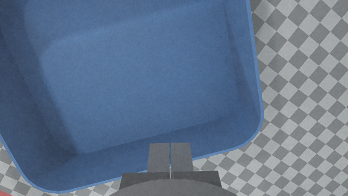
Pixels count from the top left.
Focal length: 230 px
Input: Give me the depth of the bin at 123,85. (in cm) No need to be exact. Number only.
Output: 32
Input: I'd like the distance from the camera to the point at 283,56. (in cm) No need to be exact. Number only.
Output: 32
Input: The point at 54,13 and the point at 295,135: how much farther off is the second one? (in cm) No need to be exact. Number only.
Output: 8
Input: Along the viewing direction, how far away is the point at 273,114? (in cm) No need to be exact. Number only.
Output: 35
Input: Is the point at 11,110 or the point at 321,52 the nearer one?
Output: point at 11,110
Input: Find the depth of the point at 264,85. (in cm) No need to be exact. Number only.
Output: 34
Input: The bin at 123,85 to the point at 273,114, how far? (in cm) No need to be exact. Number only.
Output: 23
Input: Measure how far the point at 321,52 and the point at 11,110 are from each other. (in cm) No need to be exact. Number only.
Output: 42
